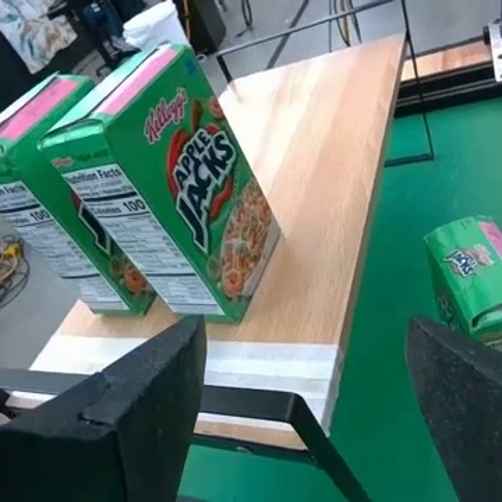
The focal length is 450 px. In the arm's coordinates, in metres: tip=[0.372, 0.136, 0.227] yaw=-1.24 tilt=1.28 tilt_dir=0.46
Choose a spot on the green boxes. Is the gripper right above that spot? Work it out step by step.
Green boxes: pixel (166, 195)
Going straight down, the gripper lands: below the picture
Gap right in the picture ≈ -0.055 m
Gap up in the picture ≈ 0.093 m
Picture right, in the arm's axes = (cos(yaw), sin(yaw)) = (cos(-1.24), sin(-1.24)) = (0.325, -0.946)
Picture up, in the arm's axes = (-sin(yaw), cos(yaw)) = (0.946, 0.325)
Move = gap right · picture right + gap up · picture up = -0.055 · (0.325, -0.946) + 0.093 · (0.946, 0.325) = (0.070, 0.082) m
New position = tip + move = (0.372, 0.136) + (0.070, 0.082) = (0.442, 0.218) m
Distance to move = √(0.070² + 0.082²) = 0.108 m
Lined up (within 0.02 m)? 0.108 ≥ 0.02, so no
